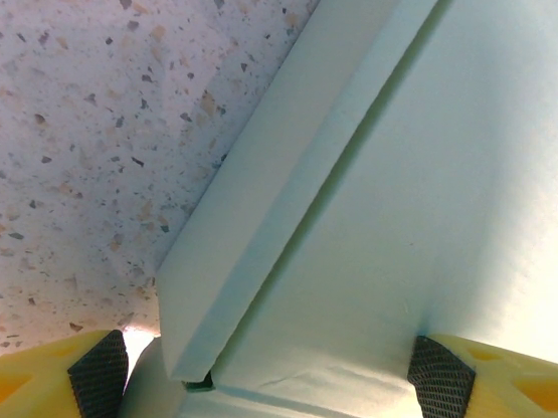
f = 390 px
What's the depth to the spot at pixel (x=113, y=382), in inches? It's about 3.4 inches away.
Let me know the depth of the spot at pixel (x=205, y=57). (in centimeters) 8.8 centimeters, roughly.
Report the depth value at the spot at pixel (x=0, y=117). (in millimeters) 75 millimeters or so.
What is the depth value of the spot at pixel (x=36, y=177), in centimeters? Estimated at 8.1 centimeters.
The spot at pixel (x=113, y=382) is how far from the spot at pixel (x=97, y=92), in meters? They're about 0.064 meters apart.
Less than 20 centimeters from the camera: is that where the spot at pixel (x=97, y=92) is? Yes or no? Yes
